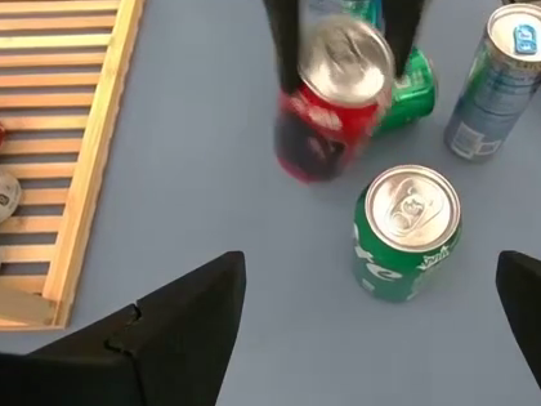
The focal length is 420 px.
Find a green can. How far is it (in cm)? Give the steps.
Location: (408, 206)
Opposite edges: (354, 232), (458, 235)
Span in pixels = sqrt((458 - 354)^2 + (235 - 232)^2) = 104 px
True span ≈ 6.2 cm
Depth = focal length * true span / span in pixels = 420 * 6.2 / 104 = 25.0 cm
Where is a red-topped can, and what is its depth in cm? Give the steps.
Location: (334, 110)
Opposite edges: (300, 88), (378, 120)
Span in pixels = sqrt((378 - 300)^2 + (120 - 88)^2) = 84 px
True span ≈ 4.6 cm
Depth = focal length * true span / span in pixels = 420 * 4.6 / 84 = 23.0 cm
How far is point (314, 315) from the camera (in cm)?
33.9
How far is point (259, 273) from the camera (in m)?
0.353
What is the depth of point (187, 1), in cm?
48.2
